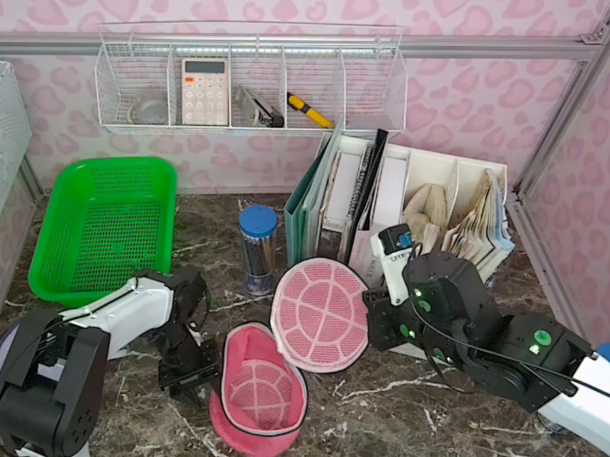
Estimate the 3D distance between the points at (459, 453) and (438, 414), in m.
0.067
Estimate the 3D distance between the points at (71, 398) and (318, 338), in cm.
38.5
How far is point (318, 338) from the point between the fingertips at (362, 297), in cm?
9.8
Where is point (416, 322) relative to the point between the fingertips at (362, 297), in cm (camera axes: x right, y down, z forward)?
3.0, 1.2, -14.3
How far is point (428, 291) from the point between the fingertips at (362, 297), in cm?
21.5
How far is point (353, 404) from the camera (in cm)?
89.8
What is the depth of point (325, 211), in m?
0.848
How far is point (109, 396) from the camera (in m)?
0.915
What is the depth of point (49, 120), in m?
1.121
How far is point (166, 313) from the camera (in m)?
0.684
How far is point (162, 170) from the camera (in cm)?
117.9
